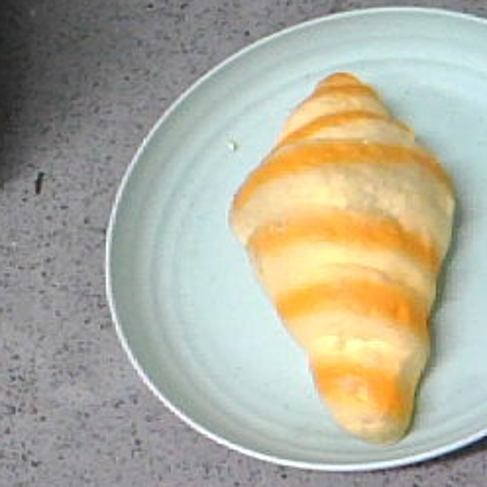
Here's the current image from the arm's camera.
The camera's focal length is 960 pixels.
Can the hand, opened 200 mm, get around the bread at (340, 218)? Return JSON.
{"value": true}
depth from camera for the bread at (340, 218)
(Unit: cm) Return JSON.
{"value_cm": 33.2}
